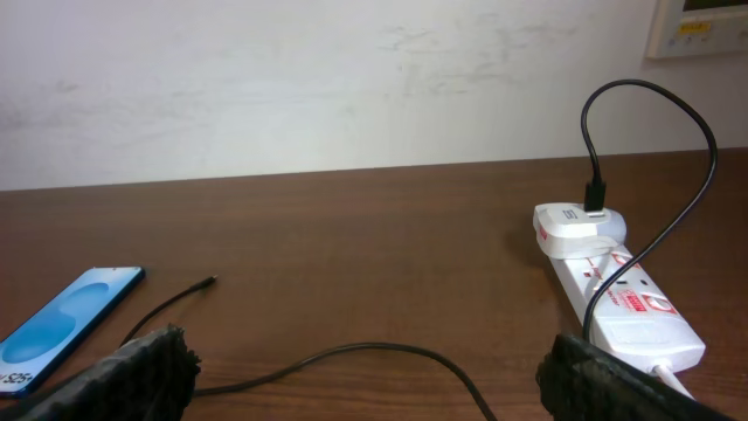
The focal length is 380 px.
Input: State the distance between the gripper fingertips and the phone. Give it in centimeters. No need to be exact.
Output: 40 cm
